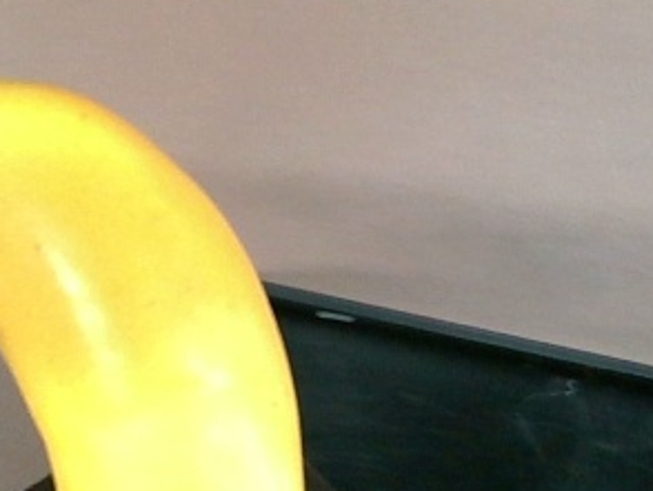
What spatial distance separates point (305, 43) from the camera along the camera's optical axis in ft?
1.168

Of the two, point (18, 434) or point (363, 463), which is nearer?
point (18, 434)

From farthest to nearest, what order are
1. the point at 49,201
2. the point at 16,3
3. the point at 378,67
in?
the point at 378,67 → the point at 16,3 → the point at 49,201

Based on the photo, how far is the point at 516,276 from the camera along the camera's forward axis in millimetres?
379

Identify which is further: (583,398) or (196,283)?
(583,398)

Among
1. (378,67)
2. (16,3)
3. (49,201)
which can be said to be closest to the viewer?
(49,201)

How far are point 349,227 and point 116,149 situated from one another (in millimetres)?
245

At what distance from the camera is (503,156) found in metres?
0.376

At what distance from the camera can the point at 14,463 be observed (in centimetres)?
33.8

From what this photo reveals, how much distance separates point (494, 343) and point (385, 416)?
0.064 m

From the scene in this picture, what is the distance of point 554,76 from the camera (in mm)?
379

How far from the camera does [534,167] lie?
0.379m

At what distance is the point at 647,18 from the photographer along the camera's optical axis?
388mm

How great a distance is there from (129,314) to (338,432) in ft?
0.863

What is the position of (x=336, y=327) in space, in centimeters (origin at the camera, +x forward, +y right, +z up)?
(36.1, 0.3, -3.4)

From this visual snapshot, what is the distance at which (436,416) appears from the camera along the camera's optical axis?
1.217 ft

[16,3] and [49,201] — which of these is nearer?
[49,201]

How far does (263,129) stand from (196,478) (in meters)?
0.254

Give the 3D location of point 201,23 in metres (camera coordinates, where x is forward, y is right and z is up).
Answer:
(0.347, -0.052, 0.091)

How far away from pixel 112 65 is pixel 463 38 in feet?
0.488

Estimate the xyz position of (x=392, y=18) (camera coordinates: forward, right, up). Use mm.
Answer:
(363, 27, 96)

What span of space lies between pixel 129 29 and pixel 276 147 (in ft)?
0.252

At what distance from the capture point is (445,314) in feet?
1.222
